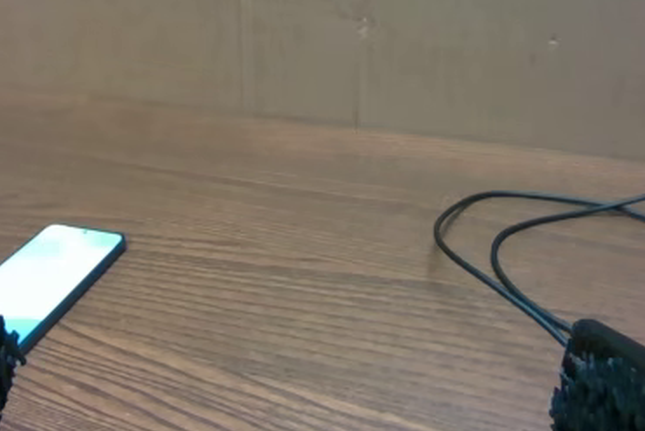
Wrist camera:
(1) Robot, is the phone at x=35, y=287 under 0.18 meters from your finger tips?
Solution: no
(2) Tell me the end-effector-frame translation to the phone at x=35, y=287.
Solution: 0.182 meters left / 0.189 meters down / 0.245 meters forward
